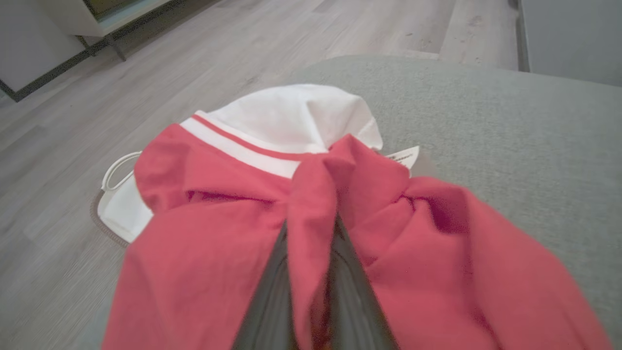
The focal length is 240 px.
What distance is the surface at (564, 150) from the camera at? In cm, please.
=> Depth: 15.9 centimetres.
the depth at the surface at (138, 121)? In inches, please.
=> The surface at (138, 121) sits about 35.5 inches away.
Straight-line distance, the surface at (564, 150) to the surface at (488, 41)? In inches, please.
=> Close to 44.6 inches.
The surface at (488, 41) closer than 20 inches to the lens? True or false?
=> false
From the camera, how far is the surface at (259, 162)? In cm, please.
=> It's about 11.1 centimetres away.
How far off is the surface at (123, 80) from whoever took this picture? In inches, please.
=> It's about 43.9 inches away.
